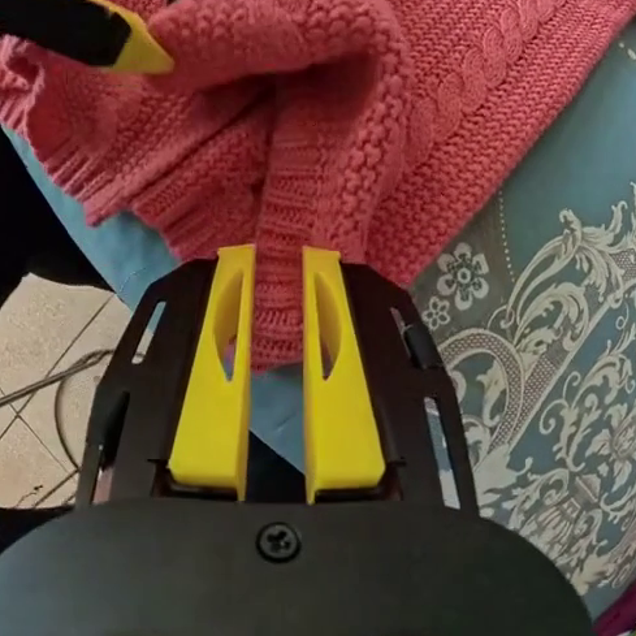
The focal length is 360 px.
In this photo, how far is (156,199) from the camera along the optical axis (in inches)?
6.05

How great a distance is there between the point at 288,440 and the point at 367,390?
0.13 metres

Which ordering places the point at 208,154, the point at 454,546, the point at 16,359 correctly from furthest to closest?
the point at 16,359 > the point at 208,154 > the point at 454,546

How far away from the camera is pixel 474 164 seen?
0.546ft

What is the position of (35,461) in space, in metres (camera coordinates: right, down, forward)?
(-0.733, 0.417, 0.755)

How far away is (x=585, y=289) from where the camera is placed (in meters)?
0.20

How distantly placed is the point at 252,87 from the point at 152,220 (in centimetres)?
8.1

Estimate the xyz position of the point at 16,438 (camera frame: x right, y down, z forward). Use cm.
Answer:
(-78.9, 36.2, 74.1)

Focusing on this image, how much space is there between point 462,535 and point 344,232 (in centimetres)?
12.3

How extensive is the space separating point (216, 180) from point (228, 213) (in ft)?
0.06

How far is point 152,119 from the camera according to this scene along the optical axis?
151 mm

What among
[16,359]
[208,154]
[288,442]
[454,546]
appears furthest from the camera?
[16,359]

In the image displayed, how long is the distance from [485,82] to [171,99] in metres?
0.17

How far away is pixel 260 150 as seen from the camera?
0.514 ft

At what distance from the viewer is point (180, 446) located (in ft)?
0.21

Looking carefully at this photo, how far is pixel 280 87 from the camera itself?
14.7cm

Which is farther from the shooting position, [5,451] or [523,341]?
[5,451]

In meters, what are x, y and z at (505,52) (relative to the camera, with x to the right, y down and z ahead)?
(0.116, -0.149, 0.161)

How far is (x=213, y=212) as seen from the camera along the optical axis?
16.9 centimetres

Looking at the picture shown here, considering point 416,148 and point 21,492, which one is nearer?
point 416,148

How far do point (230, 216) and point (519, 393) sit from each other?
0.19 m

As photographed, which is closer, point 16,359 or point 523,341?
point 523,341

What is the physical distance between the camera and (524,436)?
20.2 cm
